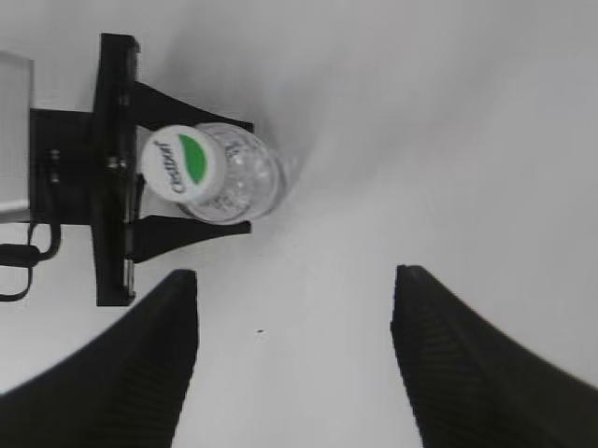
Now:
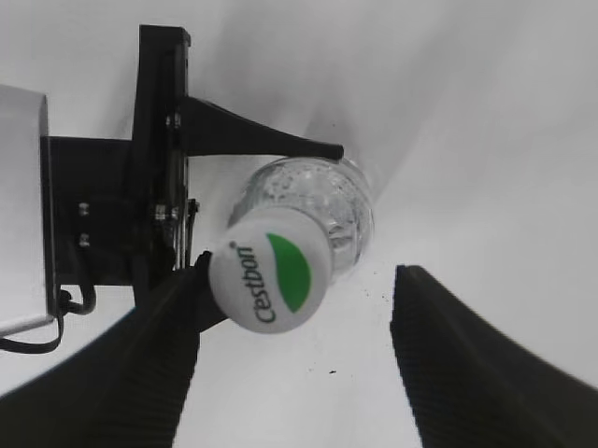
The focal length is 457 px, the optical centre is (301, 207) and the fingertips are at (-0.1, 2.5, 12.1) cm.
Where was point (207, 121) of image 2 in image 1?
[150, 101]
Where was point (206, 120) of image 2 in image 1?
[150, 101]
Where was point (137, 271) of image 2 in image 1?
[94, 208]
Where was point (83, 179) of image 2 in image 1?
[54, 135]
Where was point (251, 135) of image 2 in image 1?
[181, 111]
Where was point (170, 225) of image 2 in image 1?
[120, 178]
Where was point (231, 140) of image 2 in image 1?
[169, 116]
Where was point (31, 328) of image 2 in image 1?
[17, 215]
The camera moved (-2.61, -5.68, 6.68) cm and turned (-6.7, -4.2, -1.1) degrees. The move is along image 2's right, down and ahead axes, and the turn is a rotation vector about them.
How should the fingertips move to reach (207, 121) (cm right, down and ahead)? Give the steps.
Same point in image 1: (150, 101)
Lens distortion: small
Without the rotation = (150, 101) rotated by (6.7, 4.2, 1.1) degrees = (184, 43)
Parallax in y = 43 − 121 = -78 px
Pixels from centre = 43 − 207 = -164 px
Depth = (focal length × move down − pixels from centre × move ahead) / parallax = (457 × (-5.68) − (-164) × 6.68) / (-78) = (-2595.76 − (-1095.52)) / (-78) = -1500.24 / (-78) = 19.2 cm
Right of the camera = (x − centre x) × depth / focal length = (207 − 301) × 19.2 / 457 = -3.9 cm
Down from the camera = (y − centre y) × depth / focal length = (121 − 207) × 19.2 / 457 = -3.6 cm
Offset = (right, down, depth) − fingertips = (-3.9, -3.6, 19.2) − (-0.1, 2.5, 12.1) = (-3.8, -6.1, 7.1) cm
If I closed now, would that point be between the fingertips? no
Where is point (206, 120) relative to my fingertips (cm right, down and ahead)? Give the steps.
Same point in image 1: (150, 101)
Lens distortion: small
Without the rotation = (150, 101) rotated by (6.7, 4.2, 1.1) degrees = (184, 43)
Parallax in y = 43 − 120 = -77 px
Pixels from centre = 43 − 207 = -164 px
Depth = (focal length × move down − pixels from centre × move ahead) / parallax = (457 × (-5.68) − (-164) × 6.68) / (-77) = (-2595.76 − (-1095.52)) / (-77) = -1500.24 / (-77) = 19.5 cm
Right of the camera = (x − centre x) × depth / focal length = (206 − 301) × 19.5 / 457 = -4.1 cm
Down from the camera = (y − centre y) × depth / focal length = (120 − 207) × 19.5 / 457 = -3.7 cm
Offset = (right, down, depth) − fingertips = (-4.1, -3.7, 19.5) − (-0.1, 2.5, 12.1) = (-4.0, -6.2, 7.4) cm
If I closed now, would that point be between the fingertips? no
